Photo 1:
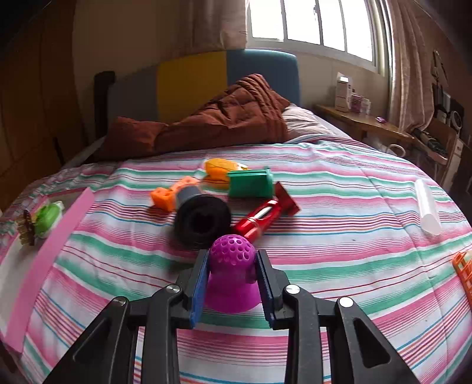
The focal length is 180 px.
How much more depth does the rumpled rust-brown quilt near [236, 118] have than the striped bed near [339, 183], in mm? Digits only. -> 143
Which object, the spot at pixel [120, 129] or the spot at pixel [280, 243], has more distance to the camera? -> spot at pixel [120, 129]
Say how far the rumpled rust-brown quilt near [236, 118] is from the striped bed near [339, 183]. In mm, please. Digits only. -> 282
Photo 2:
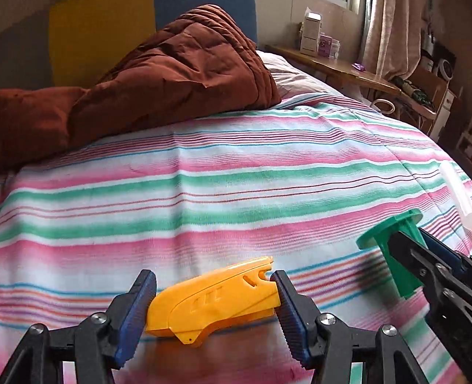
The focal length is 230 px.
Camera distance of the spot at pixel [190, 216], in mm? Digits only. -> 167
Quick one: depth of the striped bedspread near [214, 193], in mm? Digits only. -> 188
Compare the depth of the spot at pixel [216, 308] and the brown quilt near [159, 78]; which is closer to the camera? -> spot at pixel [216, 308]
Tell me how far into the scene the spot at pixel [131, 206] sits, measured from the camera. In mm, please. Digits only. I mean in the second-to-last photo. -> 242
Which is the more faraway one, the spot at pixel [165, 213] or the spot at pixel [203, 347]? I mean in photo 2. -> spot at pixel [165, 213]
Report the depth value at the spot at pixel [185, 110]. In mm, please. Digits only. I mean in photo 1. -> 808
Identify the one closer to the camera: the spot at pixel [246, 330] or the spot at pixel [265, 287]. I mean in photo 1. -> spot at pixel [265, 287]
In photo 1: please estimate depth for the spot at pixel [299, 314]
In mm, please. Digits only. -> 59
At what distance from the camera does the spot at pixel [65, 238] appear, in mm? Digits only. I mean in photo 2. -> 134
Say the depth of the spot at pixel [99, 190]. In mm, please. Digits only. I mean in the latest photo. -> 175
